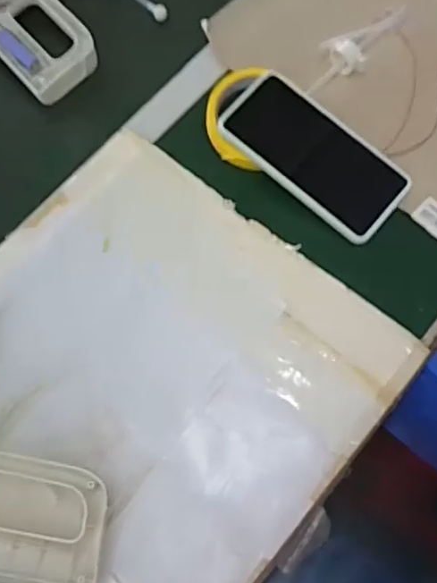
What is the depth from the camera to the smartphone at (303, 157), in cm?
50.6
